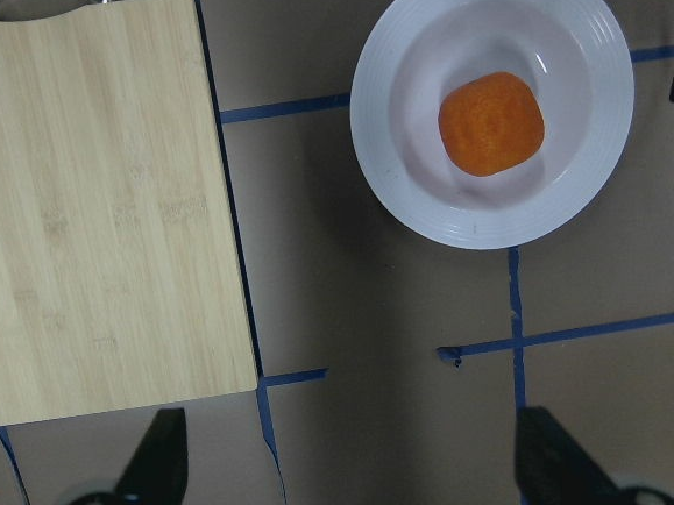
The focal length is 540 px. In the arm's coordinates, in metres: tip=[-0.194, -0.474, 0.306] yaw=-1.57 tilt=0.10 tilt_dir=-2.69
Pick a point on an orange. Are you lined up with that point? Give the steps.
Orange: at (491, 126)
Going straight down, the gripper lands at: (304, 226)
Offset right in the image: about 0.133 m
Offset up in the image: about 0.084 m
Image right, in the arm's axes = (cos(yaw), sin(yaw)) = (cos(-1.57), sin(-1.57)) = (0.001, -1.000)
Image up, in the arm's axes = (-sin(yaw), cos(yaw)) = (1.000, 0.001)
Move = offset right * image right + offset up * image up = 0.133 * (0.001, -1.000) + 0.084 * (1.000, 0.001) = (0.084, -0.133) m
Target = tip + move = (-0.194, -0.474) + (0.084, -0.133) = (-0.110, -0.607) m
Distance to move = sqrt(0.084^2 + (-0.133)^2) = 0.157 m
Lined up (within 0.02 m)? 0.157 >= 0.02, so no
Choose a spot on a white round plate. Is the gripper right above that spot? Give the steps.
White round plate: at (489, 13)
Going straight down, the gripper lands at: (304, 226)
Offset right in the image: about 0.144 m
Offset up in the image: about 0.170 m
Image right, in the arm's axes = (cos(yaw), sin(yaw)) = (cos(-1.57), sin(-1.57)) = (0.001, -1.000)
Image up, in the arm's axes = (-sin(yaw), cos(yaw)) = (1.000, 0.001)
Move = offset right * image right + offset up * image up = 0.144 * (0.001, -1.000) + 0.170 * (1.000, 0.001) = (0.170, -0.144) m
Target = tip + move = (-0.194, -0.474) + (0.170, -0.144) = (-0.024, -0.618) m
Distance to move = sqrt(0.170^2 + (-0.144)^2) = 0.223 m
Lined up (within 0.02 m)? 0.223 >= 0.02, so no
